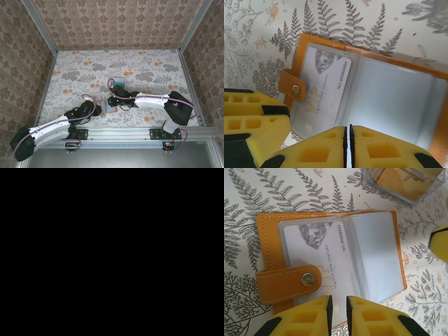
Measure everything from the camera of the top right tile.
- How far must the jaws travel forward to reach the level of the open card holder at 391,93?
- roughly 4.5 centimetres
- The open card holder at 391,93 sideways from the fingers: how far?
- right by 3.3 centimetres
